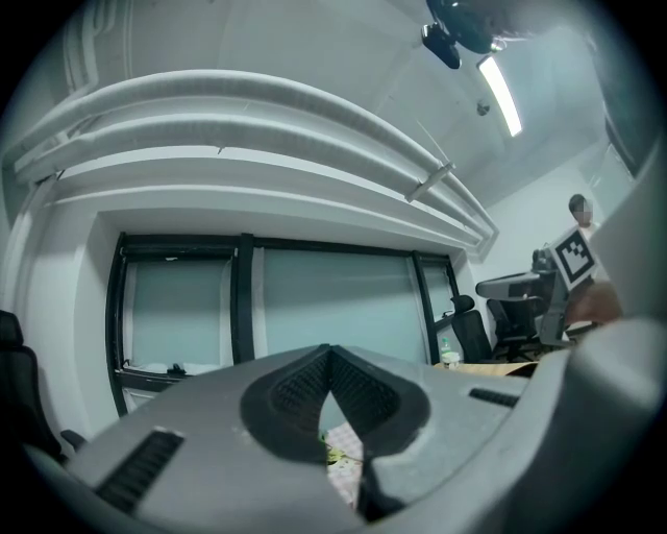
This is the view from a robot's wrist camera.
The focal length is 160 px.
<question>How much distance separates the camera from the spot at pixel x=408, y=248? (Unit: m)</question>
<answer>That's 1.623 m.</answer>
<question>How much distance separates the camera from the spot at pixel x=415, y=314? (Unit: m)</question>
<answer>That's 1.503 m.</answer>
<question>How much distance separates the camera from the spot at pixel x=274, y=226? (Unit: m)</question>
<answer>That's 0.897 m.</answer>
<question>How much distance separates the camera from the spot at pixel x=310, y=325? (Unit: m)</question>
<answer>That's 1.019 m.</answer>
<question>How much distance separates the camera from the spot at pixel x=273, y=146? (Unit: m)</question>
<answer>That's 0.584 m.</answer>
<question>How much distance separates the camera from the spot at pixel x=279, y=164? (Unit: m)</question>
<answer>That's 0.734 m.</answer>
